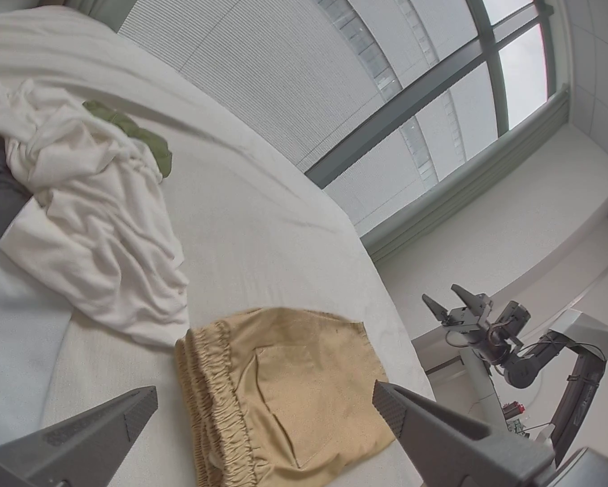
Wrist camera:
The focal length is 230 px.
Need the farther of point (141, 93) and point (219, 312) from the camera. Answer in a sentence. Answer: That would be point (141, 93).
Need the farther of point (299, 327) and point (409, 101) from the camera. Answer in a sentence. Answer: That would be point (409, 101).
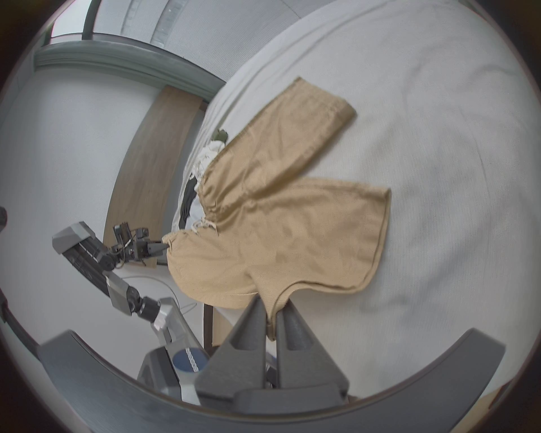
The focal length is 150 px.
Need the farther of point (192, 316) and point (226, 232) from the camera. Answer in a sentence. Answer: That would be point (192, 316).
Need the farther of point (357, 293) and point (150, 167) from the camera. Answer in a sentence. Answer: That would be point (150, 167).
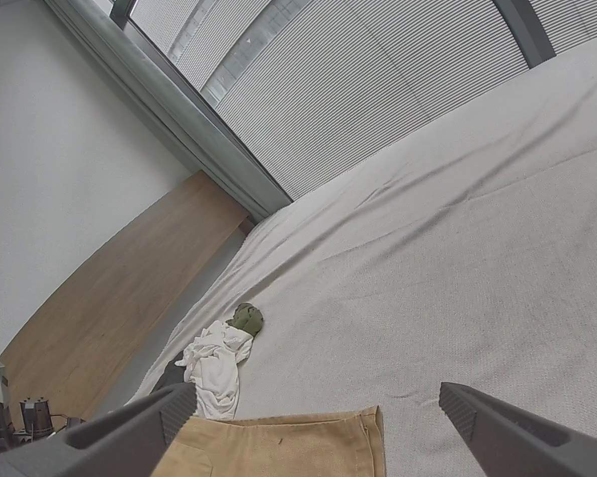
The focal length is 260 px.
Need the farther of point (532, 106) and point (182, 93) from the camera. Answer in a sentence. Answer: That would be point (182, 93).
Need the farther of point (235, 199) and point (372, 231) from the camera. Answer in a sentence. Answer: That would be point (235, 199).
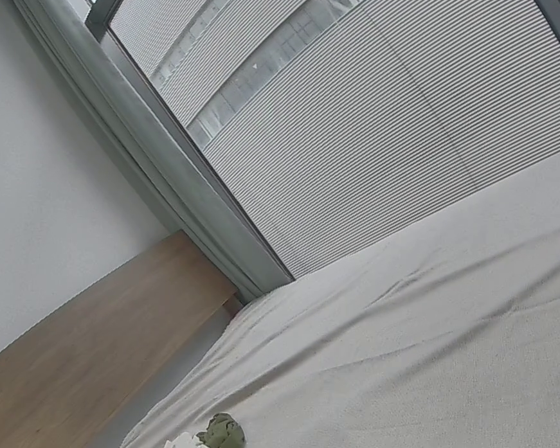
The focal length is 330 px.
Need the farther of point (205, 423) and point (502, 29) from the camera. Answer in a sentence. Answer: That would be point (502, 29).
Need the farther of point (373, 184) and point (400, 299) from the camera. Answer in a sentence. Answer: That would be point (373, 184).
